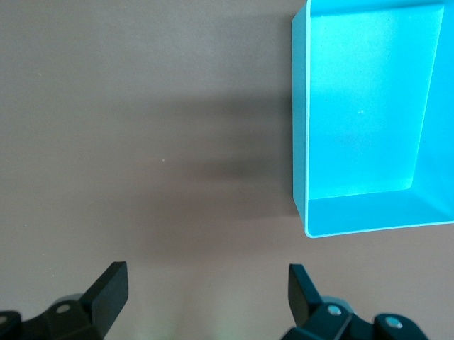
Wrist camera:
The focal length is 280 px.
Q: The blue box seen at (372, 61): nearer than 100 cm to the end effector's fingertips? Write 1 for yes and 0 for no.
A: 1
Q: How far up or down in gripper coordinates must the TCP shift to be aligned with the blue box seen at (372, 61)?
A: up by 19.8 cm
